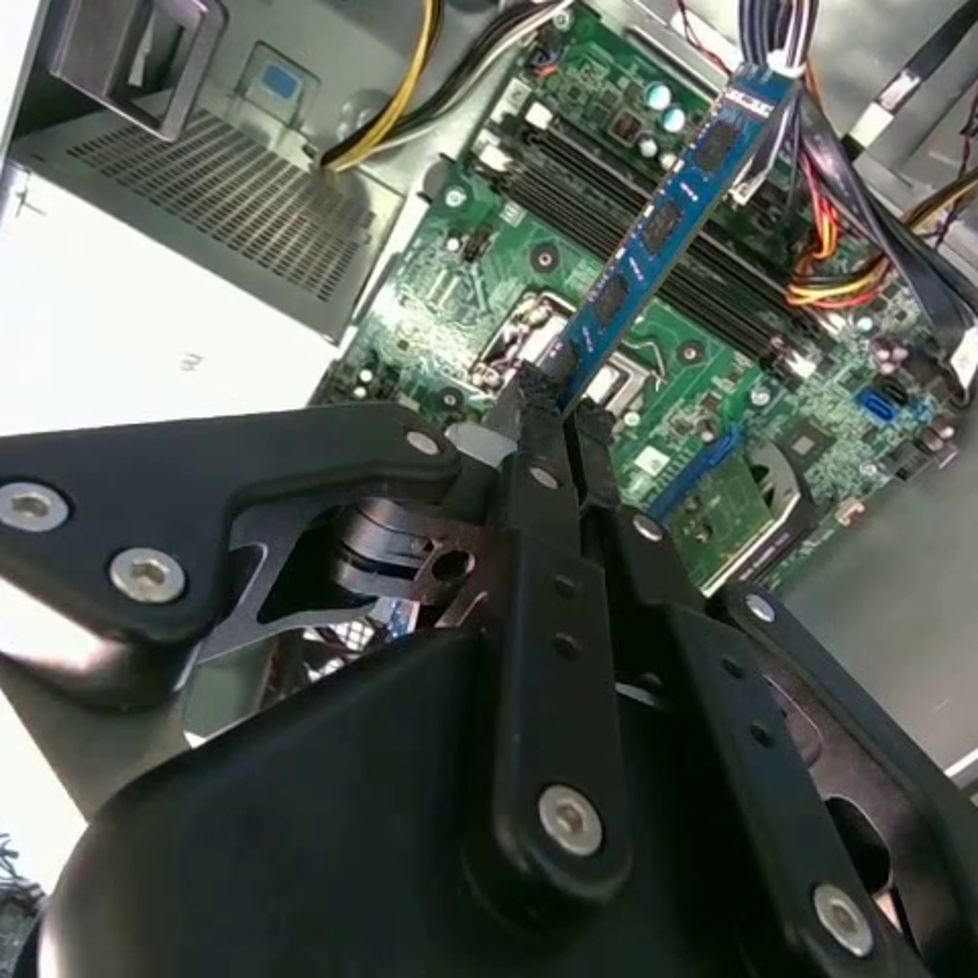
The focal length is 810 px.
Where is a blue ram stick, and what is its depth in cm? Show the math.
Position in the image: (710, 164)
Endpoints: (562, 386), (771, 72)
Apparent size = sqrt((771 - 562)^2 + (386 - 72)^2) = 377 px
Real size ≈ 6.9 cm
Distance from the camera = focal length * real size / apparent size = 810 * 6.9 / 377 = 14.8 cm
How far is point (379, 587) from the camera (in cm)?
11.1
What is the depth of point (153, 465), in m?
0.084
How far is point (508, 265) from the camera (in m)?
0.326
